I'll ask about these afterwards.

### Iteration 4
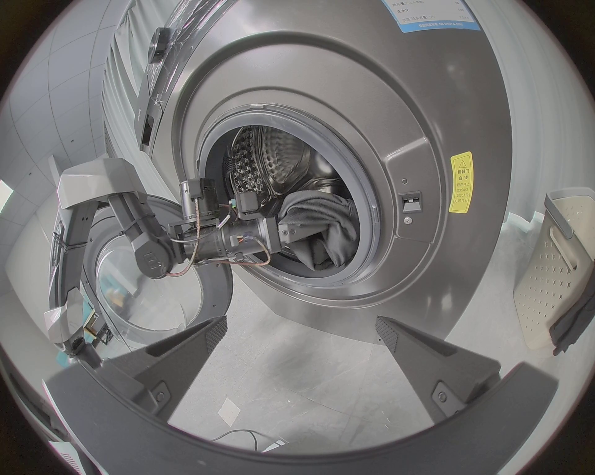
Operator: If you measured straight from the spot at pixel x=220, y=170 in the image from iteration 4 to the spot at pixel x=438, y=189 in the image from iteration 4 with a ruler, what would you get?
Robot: 0.332 m

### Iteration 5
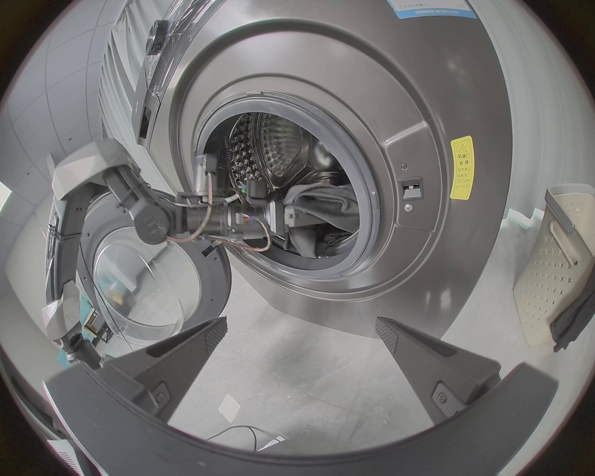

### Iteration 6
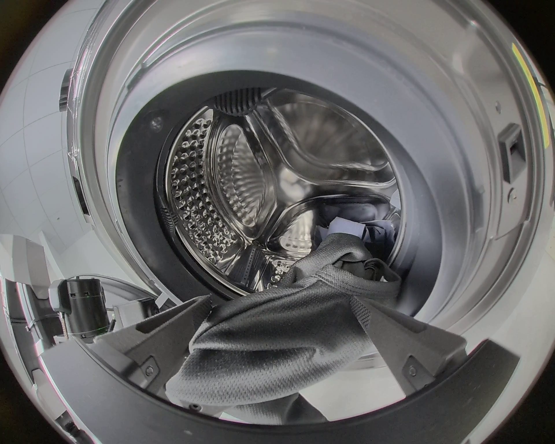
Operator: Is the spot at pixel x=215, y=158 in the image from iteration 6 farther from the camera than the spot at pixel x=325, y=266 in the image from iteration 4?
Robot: yes

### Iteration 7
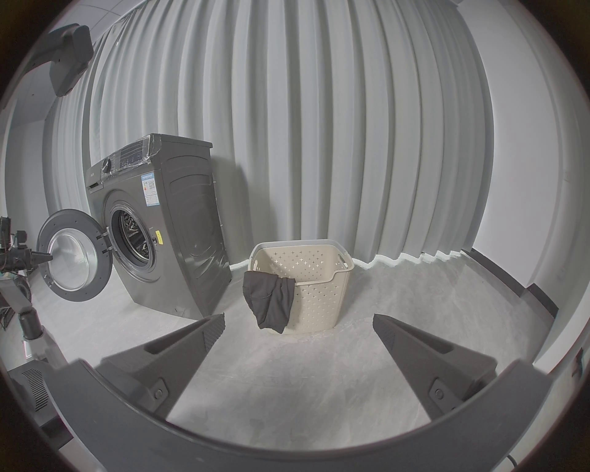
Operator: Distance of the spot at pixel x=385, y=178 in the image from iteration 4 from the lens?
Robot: 0.133 m
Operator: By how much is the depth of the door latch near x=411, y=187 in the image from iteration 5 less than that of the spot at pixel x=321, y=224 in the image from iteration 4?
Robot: 0.104 m
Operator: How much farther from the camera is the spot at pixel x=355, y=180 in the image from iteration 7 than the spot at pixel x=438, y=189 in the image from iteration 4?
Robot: 0.807 m
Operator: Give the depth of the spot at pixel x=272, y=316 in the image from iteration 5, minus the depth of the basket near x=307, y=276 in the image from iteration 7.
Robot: -0.159 m
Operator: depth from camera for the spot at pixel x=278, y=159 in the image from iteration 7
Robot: 0.890 m
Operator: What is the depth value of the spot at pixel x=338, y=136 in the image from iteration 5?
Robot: 0.125 m
